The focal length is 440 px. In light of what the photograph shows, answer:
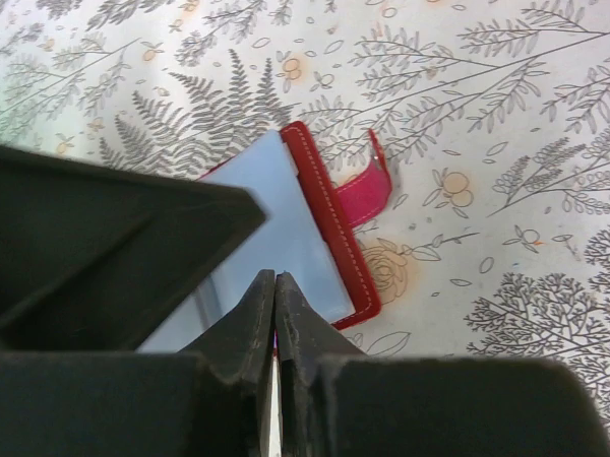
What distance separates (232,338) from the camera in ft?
0.287

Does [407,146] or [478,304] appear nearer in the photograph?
[478,304]

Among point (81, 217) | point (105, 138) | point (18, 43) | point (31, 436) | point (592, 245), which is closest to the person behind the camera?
point (31, 436)

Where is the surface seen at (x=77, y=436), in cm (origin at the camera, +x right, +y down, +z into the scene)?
(-1.6, 1.5, 3.0)

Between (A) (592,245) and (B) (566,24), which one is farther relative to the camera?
(B) (566,24)

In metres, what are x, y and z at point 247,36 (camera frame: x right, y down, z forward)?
(-0.034, -0.113, 0.254)

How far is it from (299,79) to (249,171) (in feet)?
0.185

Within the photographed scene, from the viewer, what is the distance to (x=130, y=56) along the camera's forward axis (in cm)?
28.7

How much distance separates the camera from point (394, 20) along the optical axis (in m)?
0.222

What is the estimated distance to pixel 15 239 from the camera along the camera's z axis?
3.92 inches

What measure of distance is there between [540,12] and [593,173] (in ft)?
0.251

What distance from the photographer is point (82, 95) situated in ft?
0.969

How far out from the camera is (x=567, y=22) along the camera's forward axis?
0.192 metres

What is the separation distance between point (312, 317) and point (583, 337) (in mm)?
120

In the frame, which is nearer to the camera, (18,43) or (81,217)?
(81,217)

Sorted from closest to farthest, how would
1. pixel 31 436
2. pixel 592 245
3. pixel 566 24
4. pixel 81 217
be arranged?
1. pixel 31 436
2. pixel 81 217
3. pixel 592 245
4. pixel 566 24

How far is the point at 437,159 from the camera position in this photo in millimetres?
199

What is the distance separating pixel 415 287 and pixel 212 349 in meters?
0.127

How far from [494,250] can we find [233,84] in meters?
0.164

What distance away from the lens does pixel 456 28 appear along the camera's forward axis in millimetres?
209

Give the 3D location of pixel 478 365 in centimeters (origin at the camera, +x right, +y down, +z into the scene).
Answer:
(1.3, 1.1, 3.5)

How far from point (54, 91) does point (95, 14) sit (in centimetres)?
6.4

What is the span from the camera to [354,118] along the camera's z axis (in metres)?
0.218
